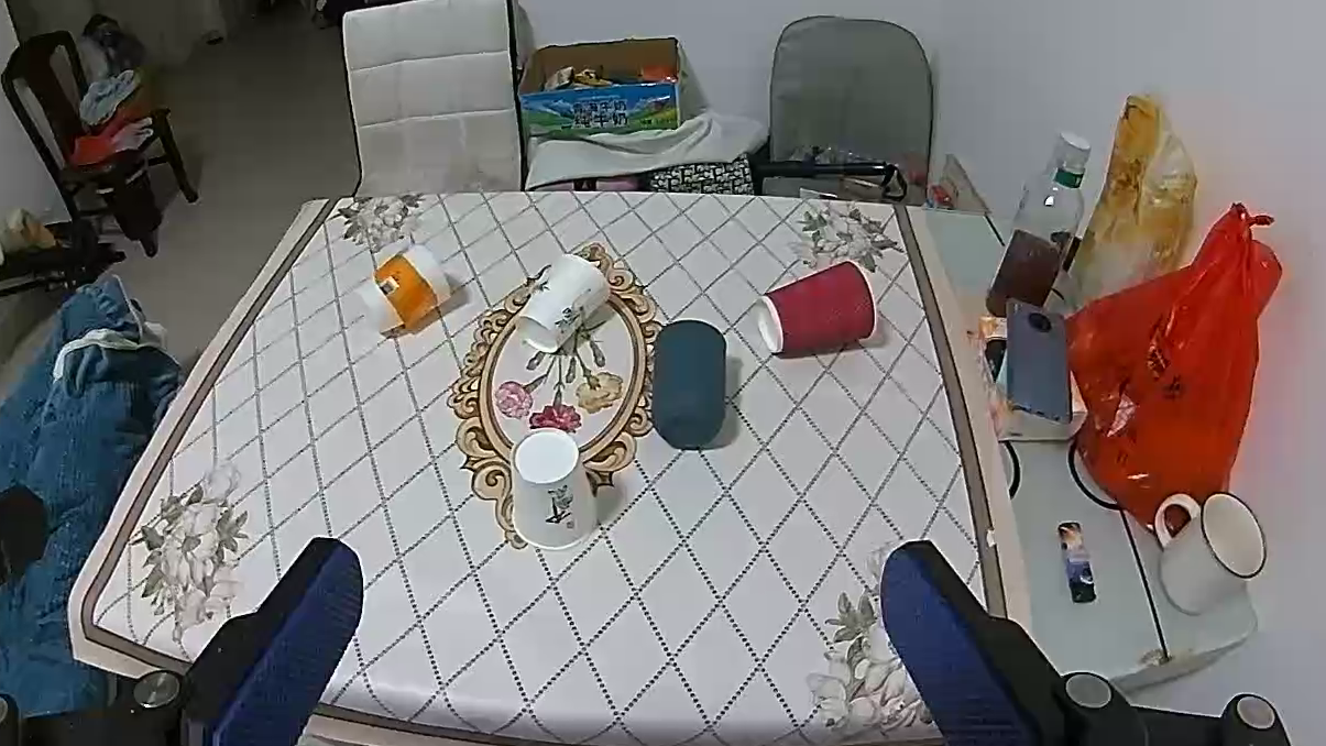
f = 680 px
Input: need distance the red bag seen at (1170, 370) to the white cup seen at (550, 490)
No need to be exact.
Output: 0.58 metres
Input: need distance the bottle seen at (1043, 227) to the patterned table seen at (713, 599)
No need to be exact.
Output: 0.57 metres
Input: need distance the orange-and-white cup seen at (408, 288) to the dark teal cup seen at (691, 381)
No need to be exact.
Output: 0.32 metres
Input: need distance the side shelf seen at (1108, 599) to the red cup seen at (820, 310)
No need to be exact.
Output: 0.43 metres
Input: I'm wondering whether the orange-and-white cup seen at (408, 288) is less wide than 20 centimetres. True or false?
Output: true
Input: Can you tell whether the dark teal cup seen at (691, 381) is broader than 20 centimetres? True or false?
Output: false
